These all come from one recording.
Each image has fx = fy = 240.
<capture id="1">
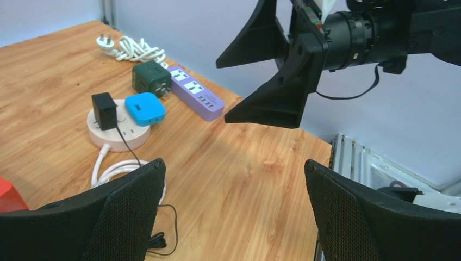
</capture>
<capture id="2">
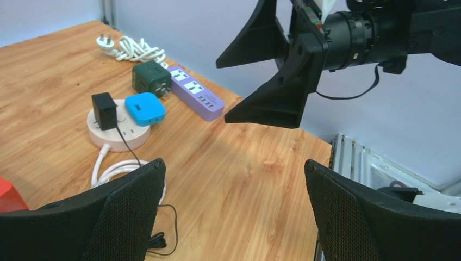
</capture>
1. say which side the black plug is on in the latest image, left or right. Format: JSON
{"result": "left"}
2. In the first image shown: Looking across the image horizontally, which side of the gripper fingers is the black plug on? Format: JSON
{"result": "left"}
